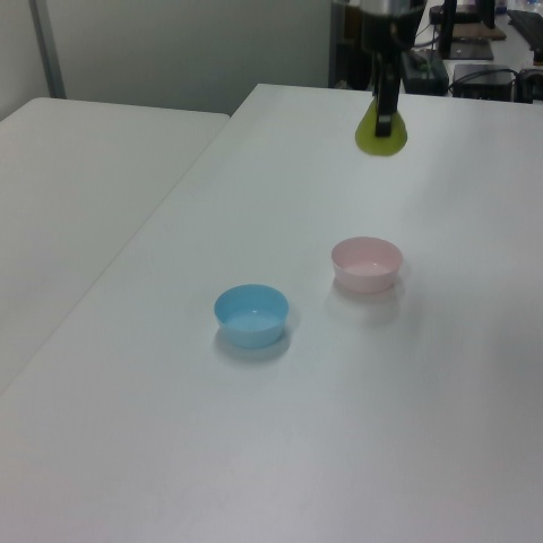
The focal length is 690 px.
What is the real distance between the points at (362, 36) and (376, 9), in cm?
5.4
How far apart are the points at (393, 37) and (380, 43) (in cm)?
1.8
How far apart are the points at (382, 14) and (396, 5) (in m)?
0.03
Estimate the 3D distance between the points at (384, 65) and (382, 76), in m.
0.02
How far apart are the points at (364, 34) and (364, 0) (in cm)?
4.8
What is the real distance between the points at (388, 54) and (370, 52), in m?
0.03
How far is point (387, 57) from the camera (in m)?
0.96
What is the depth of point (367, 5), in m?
0.93
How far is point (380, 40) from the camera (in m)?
0.95
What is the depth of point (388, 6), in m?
0.92
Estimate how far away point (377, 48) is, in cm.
95.8
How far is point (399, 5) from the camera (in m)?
0.91
